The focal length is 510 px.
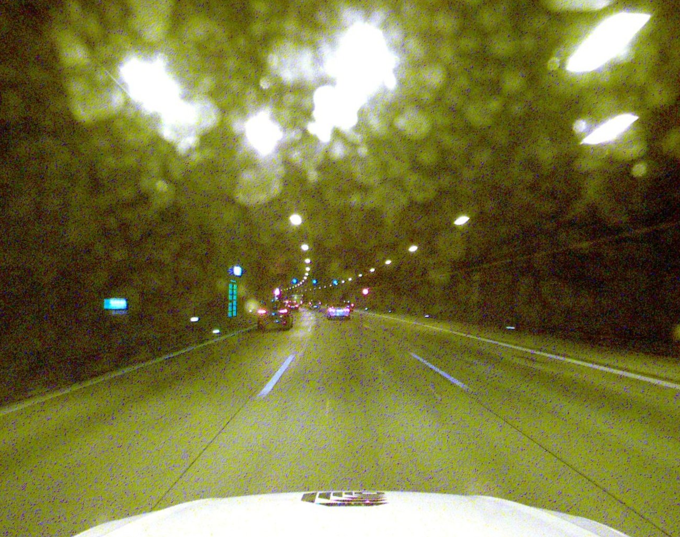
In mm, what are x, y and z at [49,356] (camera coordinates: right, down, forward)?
(-6626, 1999, 11497)

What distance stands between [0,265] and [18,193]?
154 centimetres

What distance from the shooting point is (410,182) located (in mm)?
15389

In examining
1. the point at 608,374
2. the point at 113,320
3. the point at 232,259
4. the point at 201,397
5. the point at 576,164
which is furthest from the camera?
the point at 232,259

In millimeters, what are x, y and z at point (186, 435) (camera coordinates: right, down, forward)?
(-1771, 1894, 5754)

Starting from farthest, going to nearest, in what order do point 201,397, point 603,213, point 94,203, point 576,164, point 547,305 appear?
point 547,305, point 603,213, point 94,203, point 576,164, point 201,397

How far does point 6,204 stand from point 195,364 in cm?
538

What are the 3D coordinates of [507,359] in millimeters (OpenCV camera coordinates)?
(4237, 2309, 12928)

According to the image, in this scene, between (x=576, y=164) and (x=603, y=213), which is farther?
(x=603, y=213)

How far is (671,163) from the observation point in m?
12.7

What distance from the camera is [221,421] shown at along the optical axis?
21.3 ft

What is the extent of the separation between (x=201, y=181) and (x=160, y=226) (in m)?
4.06

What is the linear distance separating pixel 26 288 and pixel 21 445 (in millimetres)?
6070

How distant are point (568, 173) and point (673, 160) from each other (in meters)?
2.32

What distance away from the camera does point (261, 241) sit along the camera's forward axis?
31431mm

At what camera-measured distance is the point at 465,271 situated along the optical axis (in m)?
35.4

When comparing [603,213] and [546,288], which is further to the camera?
[546,288]

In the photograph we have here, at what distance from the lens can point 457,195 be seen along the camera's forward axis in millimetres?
16885

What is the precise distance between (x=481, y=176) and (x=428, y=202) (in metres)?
3.65

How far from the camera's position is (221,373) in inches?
438

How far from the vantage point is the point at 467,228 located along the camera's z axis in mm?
24274

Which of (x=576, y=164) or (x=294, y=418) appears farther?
(x=576, y=164)

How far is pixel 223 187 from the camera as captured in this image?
16.6m
